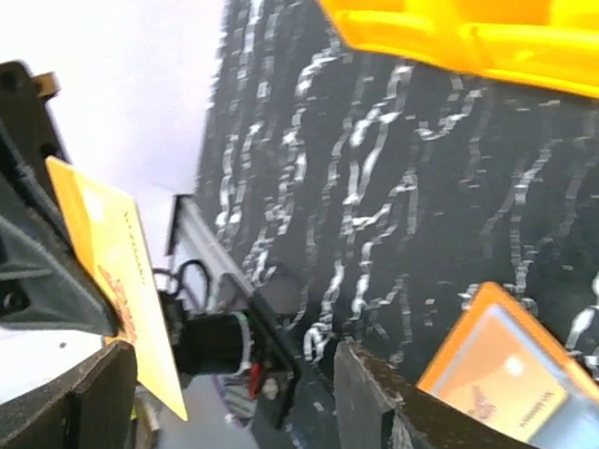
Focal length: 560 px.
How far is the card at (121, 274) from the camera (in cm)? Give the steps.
True span ≈ 8.0 cm
Opposite edges: (88, 177), (166, 405)
Span in the image = √((166 - 88)² + (405 - 177)²) = 241 px
Depth = focal length · true span / span in the image = 560 · 8.0 / 241 = 18.6 cm
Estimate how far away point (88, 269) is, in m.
0.20
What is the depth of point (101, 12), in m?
0.65
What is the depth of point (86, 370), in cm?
11.6
